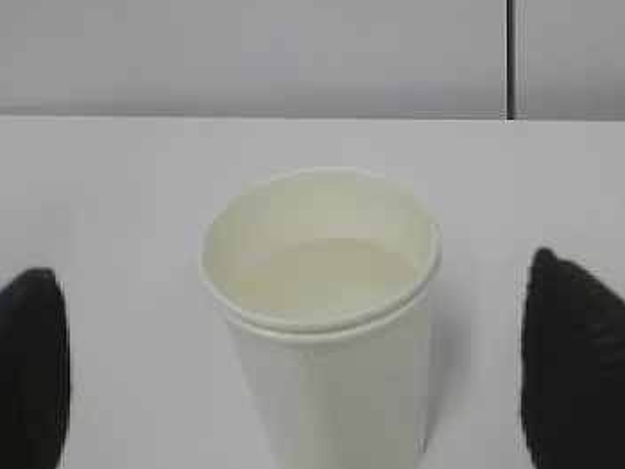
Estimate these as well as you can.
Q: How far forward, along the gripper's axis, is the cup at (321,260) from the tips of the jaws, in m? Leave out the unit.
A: 0.151
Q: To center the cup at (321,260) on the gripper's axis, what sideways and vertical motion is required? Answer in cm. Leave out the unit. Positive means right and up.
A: [1.2, -8.8]
